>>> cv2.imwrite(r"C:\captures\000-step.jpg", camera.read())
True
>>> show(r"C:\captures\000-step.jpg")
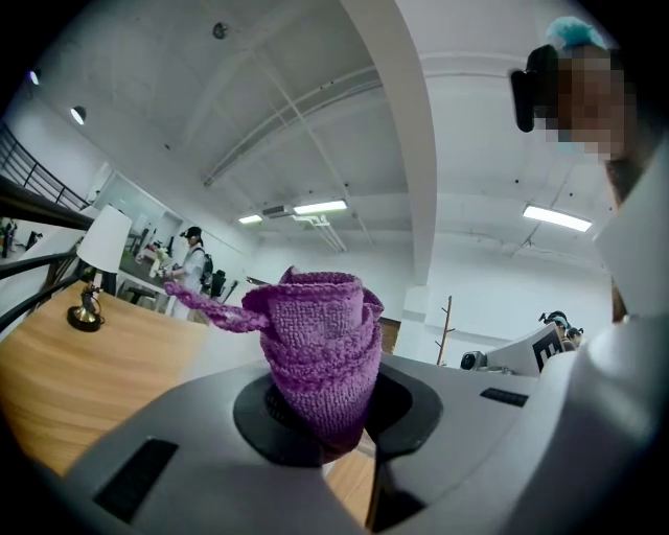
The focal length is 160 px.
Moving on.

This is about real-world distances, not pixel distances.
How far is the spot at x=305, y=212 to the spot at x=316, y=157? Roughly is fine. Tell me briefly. Somewhere around 4 feet.
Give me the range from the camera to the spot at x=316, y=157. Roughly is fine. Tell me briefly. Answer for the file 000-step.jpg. It's about 8 feet away.
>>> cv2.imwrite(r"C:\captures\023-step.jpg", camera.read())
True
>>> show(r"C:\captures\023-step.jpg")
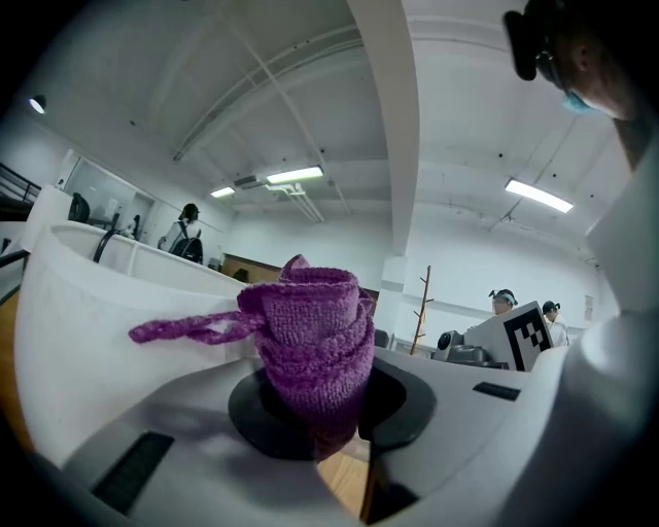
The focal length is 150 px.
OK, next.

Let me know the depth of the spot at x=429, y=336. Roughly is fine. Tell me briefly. About 8 feet.
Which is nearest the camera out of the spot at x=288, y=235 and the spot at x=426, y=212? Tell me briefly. Pretty sure it's the spot at x=426, y=212.
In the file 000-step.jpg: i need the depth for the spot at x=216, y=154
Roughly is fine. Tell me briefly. I'd say 10 feet.
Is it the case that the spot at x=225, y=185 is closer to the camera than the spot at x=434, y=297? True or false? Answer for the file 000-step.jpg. false
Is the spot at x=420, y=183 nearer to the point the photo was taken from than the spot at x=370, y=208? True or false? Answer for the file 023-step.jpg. true
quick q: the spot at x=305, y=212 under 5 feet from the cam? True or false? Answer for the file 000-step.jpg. false
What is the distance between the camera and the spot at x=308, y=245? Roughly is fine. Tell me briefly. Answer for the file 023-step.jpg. The spot at x=308, y=245 sits about 13 feet away.
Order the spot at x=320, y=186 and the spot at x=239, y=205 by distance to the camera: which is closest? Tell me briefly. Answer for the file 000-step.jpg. The spot at x=320, y=186 is in front.
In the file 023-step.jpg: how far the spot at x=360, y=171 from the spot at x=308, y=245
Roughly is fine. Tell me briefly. Approximately 7 feet.
